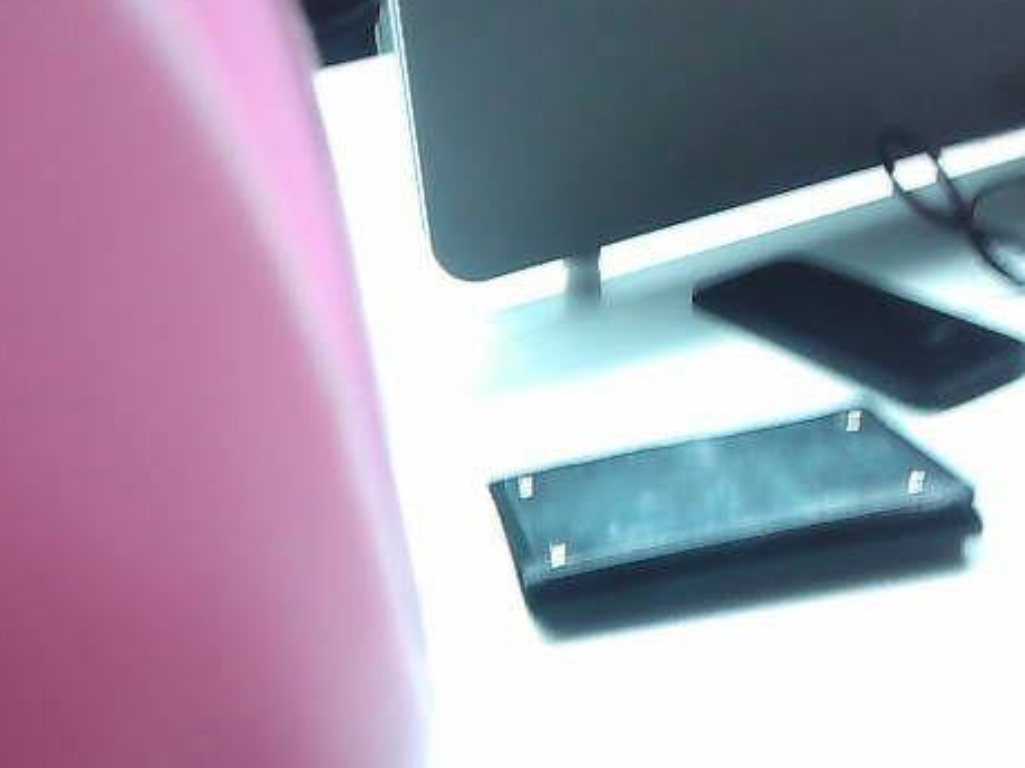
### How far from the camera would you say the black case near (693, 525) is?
Roughly 38.9 centimeters from the viewpoint.

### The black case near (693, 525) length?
Somewhere around 17.2 centimeters.

